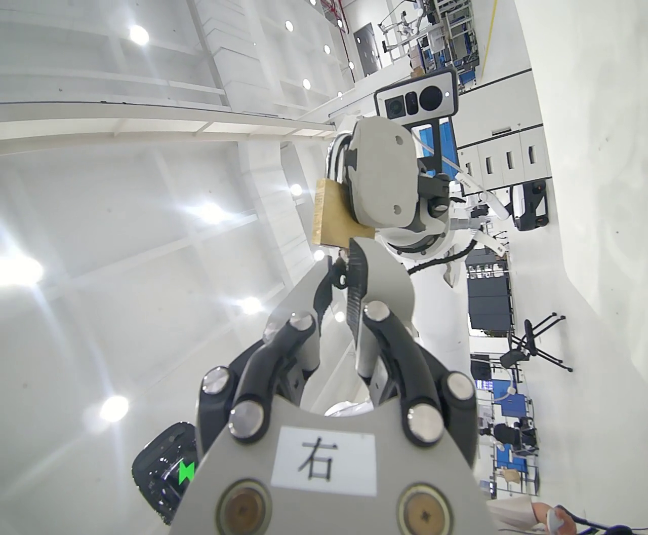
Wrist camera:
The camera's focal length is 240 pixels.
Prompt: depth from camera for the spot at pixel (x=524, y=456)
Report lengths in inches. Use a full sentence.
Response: Looking through the camera, the spot at pixel (x=524, y=456) is about 137.0 inches away.

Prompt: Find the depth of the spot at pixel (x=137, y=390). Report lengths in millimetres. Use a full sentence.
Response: Seen from the camera, the spot at pixel (x=137, y=390) lies at a depth of 2237 millimetres.

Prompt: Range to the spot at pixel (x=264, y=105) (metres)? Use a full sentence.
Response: Seen from the camera, the spot at pixel (x=264, y=105) lies at a depth of 3.535 metres.

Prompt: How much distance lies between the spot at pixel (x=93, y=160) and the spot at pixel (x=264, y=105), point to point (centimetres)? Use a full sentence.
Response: Taking depth into account, the spot at pixel (x=93, y=160) and the spot at pixel (x=264, y=105) are 232.0 centimetres apart.

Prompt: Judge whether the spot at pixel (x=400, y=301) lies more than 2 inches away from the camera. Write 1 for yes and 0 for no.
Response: 1

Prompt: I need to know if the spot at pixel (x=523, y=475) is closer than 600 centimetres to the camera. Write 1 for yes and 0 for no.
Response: 1

